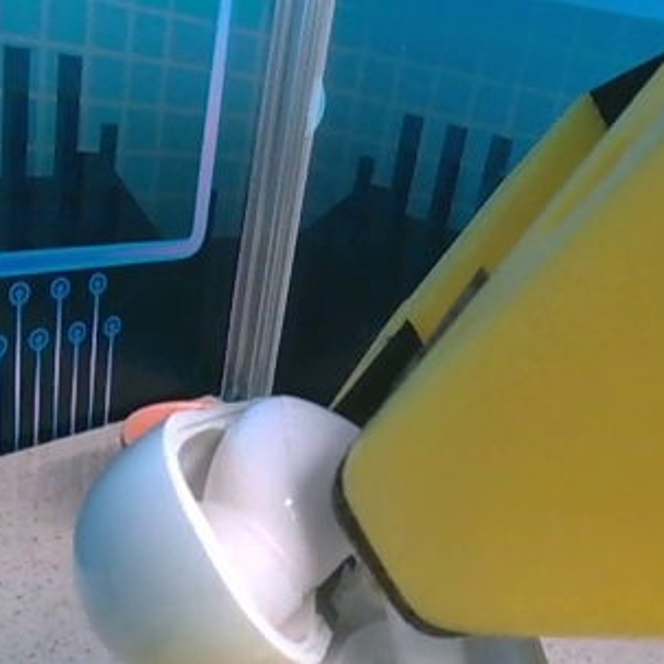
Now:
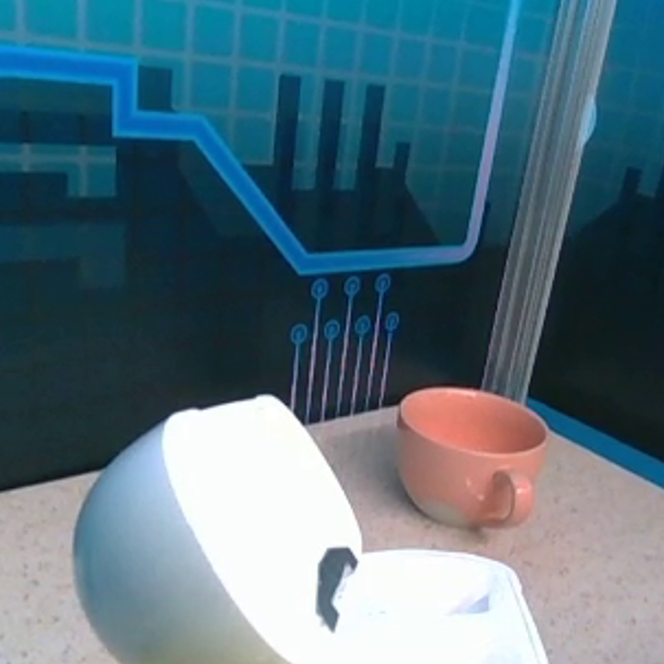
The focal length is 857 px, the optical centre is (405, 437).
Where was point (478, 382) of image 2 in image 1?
[217, 387]
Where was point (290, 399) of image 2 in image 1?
out of view
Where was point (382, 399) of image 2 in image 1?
[108, 415]
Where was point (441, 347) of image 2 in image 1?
[172, 352]
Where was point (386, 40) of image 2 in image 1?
[79, 3]
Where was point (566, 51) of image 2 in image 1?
[288, 29]
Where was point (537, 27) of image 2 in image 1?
[256, 1]
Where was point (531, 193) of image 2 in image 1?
[261, 182]
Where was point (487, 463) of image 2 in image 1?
hidden
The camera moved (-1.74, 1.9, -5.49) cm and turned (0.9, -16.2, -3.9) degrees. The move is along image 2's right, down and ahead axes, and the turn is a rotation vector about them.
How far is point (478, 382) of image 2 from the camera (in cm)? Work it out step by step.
Match in image 1: (217, 387)
Lens distortion: small
Without the rotation = (217, 387) rotated by (-0.9, 16.2, 3.9) degrees = (465, 397)
Disparity in y = 397 - 382 = 15 px
Pixels from centre = 397 - 437 = -40 px
Depth = (focal length * move down - pixels from centre * move ahead) / disparity = (857 * 1.9 - (-40) * (-5.49)) / 15 = (1628.3 - 219.6) / 15 = 1408.7 / 15 = 93.9 cm
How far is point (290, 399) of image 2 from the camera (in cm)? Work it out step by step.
Match in image 1: out of view, so can't triangulate
Depth by eye: about 76.9 cm
